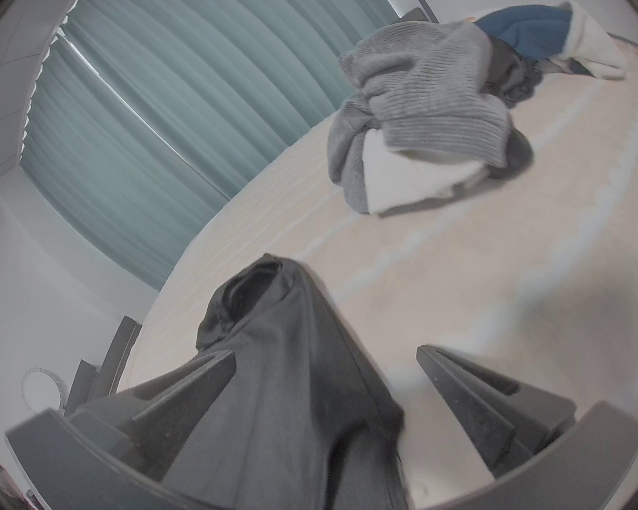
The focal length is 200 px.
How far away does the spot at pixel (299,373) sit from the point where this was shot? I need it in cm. 10.9
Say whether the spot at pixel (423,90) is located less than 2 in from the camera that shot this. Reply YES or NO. NO
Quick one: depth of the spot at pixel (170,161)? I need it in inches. 46.5
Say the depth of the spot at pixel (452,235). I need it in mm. 116
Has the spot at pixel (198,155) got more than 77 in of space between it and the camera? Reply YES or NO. NO
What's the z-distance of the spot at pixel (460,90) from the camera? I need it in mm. 76
